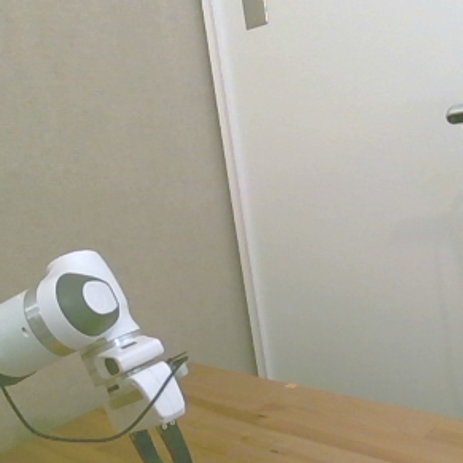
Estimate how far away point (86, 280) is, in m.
0.758
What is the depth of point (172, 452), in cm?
80.3
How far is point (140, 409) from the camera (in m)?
0.811
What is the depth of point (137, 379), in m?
0.769
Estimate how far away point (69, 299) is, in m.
0.728
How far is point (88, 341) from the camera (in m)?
0.756
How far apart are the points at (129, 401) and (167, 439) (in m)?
0.078
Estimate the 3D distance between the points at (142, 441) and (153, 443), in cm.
1.7
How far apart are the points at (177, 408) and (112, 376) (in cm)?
9.8
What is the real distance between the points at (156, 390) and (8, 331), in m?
0.186
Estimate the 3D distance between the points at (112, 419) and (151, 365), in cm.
17.8
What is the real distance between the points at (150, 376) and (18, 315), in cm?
17.0
